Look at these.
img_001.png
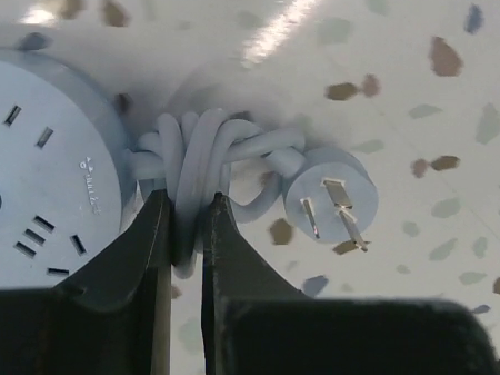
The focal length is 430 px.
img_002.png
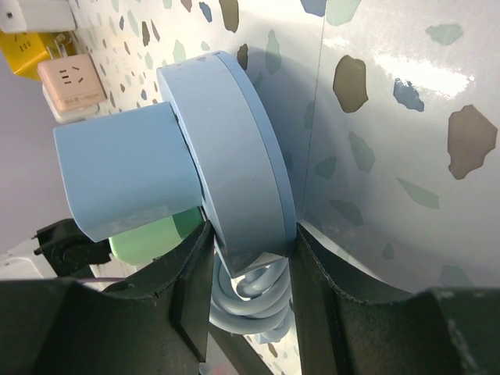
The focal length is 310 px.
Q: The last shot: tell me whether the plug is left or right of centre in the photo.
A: left
